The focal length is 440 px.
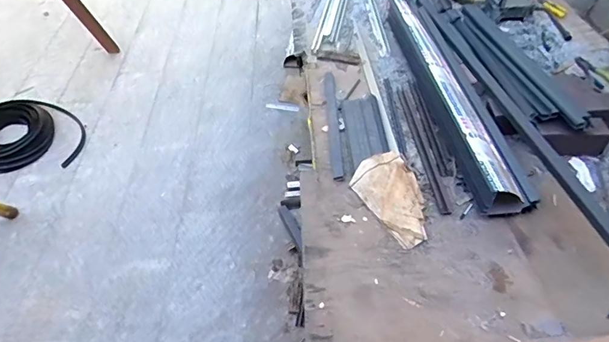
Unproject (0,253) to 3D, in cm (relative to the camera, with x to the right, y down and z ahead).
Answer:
(-134.6, 36.5, 195.3)

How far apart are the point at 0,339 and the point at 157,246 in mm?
654

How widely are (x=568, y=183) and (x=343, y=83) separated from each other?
0.79 m

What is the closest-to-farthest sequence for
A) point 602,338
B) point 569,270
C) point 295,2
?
point 602,338
point 569,270
point 295,2

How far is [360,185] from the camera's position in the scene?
1220mm

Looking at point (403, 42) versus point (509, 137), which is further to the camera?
point (403, 42)

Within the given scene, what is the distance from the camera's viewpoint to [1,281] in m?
1.85

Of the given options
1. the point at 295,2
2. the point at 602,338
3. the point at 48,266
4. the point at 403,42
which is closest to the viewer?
the point at 602,338

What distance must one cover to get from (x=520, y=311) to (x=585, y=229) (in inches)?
13.02

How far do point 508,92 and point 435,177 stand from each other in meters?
0.50

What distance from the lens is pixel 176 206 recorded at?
83.85 inches

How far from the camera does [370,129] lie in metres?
1.40

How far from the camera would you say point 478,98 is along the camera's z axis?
1.50 m

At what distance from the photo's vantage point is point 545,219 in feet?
3.81

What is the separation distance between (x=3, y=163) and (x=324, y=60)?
71.93 inches

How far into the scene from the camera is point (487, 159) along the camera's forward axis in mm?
1166

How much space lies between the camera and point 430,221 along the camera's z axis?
3.788ft

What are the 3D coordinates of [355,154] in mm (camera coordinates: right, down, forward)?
(152, -49, 1309)

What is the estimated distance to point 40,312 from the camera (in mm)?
1752

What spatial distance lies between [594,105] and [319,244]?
3.676 feet

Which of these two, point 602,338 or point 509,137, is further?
point 509,137

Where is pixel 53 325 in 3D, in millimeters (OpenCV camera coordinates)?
(-977, 602, 1719)

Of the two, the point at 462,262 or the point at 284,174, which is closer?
the point at 462,262
